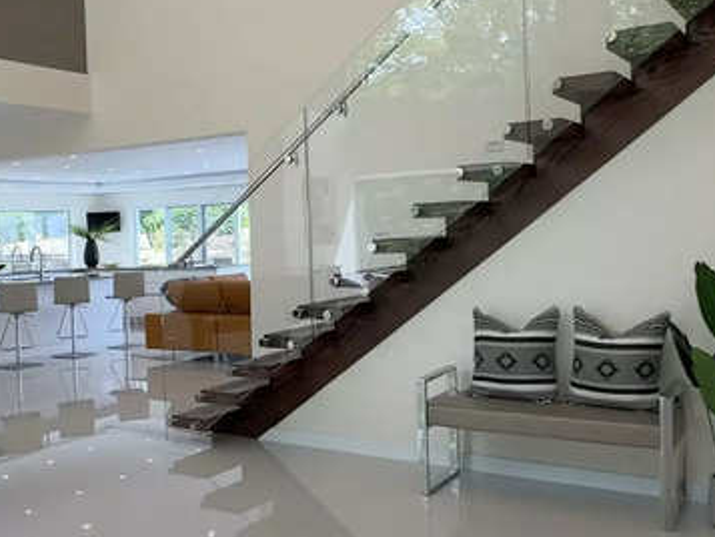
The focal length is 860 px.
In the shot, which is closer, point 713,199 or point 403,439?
point 713,199

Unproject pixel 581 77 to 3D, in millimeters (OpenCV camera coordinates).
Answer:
(1162, -1004, 4575)

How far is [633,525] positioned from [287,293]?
2.51 m

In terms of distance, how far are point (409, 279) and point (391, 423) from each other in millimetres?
963

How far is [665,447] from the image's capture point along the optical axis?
164 inches

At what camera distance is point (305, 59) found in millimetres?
6186

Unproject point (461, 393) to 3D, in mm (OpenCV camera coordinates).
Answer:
(582, 708, 5011)

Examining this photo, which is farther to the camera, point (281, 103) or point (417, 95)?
point (281, 103)

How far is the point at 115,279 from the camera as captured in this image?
33.4 ft

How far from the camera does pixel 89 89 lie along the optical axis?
7155 millimetres

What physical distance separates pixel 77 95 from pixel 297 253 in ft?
9.29

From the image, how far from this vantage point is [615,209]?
188 inches

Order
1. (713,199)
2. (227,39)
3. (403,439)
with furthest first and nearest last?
(227,39)
(403,439)
(713,199)

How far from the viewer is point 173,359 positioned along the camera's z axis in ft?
31.8

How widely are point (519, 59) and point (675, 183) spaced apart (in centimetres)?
105

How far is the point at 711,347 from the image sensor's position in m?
4.60

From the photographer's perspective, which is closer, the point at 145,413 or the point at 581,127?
the point at 581,127

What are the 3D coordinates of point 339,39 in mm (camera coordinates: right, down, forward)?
(-133, -1633, 6052)

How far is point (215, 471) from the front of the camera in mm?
5202

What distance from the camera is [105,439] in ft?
19.6

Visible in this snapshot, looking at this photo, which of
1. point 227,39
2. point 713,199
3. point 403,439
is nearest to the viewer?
point 713,199

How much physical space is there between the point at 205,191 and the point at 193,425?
1027 cm

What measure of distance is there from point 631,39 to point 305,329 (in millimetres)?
2541
